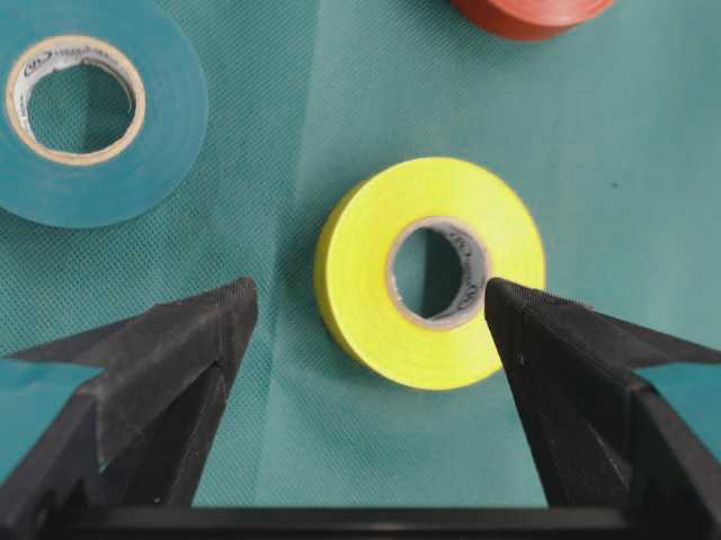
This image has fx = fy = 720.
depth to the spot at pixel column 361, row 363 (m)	0.24
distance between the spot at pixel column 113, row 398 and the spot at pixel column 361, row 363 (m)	0.15
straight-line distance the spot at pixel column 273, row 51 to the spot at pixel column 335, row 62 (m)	0.02
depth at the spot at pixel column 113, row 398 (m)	0.10
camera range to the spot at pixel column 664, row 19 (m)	0.27
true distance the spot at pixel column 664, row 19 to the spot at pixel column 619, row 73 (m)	0.03
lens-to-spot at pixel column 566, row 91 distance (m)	0.26
